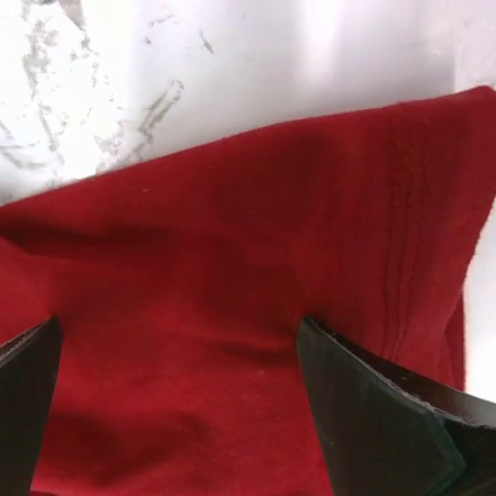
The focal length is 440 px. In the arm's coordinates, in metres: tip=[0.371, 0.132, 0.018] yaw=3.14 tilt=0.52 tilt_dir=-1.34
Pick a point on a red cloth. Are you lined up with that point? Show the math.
Red cloth: pixel (181, 264)
Where the gripper would land: (177, 332)
Offset right in the image ≈ 0.001 m
Offset up in the image ≈ 0.024 m
Image right, in the arm's axes = (cos(yaw), sin(yaw)) = (cos(3.14), sin(3.14)) = (-1.000, 0.002)
Image up, in the arm's axes = (-sin(yaw), cos(yaw)) = (-0.002, -1.000)
Move = offset right × image right + offset up × image up = 0.001 × (-1.000, 0.002) + 0.024 × (-0.002, -1.000) = (-0.001, -0.024) m
Goal = tip + move = (0.371, 0.132) + (-0.001, -0.024) = (0.370, 0.108) m
Length of the move = √((-0.001)² + (-0.024)²) = 0.024 m
Lined up (within 0.02 m)? 0.024 ≥ 0.02, so no
